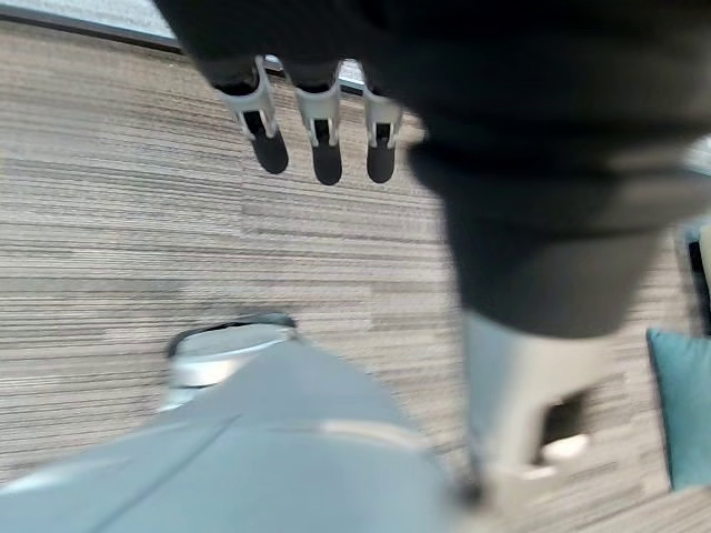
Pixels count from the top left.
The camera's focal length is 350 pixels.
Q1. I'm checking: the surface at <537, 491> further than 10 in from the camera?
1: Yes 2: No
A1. 2

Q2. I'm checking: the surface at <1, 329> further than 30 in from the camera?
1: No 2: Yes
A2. 1

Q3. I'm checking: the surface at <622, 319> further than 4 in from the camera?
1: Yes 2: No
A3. 2

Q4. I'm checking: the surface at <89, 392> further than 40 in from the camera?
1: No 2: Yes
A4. 1

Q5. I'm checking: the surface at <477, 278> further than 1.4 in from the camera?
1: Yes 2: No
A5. 1

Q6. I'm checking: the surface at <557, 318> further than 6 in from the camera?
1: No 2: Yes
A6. 1

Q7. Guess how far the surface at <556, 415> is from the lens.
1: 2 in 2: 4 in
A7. 2

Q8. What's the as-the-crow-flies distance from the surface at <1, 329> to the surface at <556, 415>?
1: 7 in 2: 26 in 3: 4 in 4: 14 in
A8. 2

